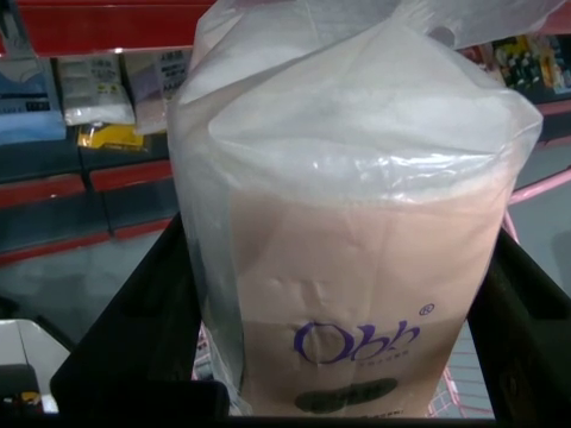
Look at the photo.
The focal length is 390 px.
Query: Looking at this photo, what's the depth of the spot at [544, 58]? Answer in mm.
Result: Somewhere near 1011 millimeters.
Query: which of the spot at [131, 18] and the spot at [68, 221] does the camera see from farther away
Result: The spot at [68, 221] is further away.
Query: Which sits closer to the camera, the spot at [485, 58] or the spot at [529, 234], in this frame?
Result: The spot at [485, 58] is closest.
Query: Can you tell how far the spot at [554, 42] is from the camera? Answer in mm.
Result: Somewhere near 1030 millimeters.
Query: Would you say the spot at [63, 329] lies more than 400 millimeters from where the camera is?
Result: yep
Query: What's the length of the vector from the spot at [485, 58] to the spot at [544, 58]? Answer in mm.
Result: Straight line: 209 millimeters.
